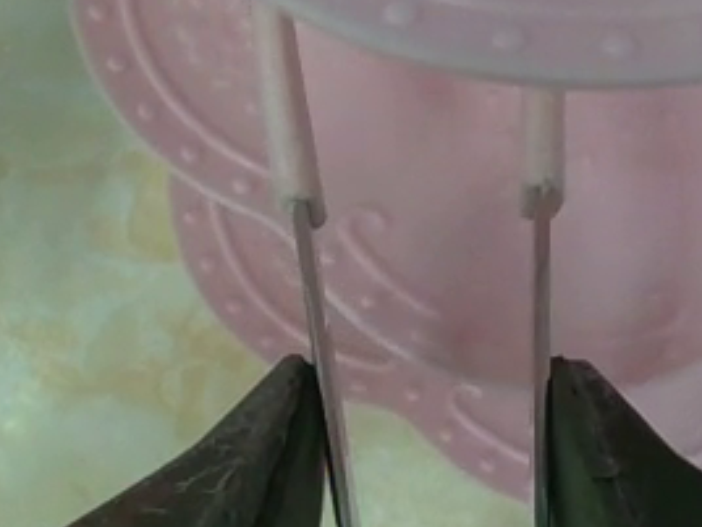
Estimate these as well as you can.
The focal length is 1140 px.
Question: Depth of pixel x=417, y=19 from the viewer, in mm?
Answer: 76mm from the camera.

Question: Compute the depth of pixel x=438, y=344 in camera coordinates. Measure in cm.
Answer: Roughly 16.7cm.

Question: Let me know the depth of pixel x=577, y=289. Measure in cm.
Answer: Estimated at 17.2cm.

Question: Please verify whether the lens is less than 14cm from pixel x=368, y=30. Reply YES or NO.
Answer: YES

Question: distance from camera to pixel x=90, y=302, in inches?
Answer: It's about 12.5in away.

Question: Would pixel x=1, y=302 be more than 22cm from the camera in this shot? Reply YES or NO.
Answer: YES

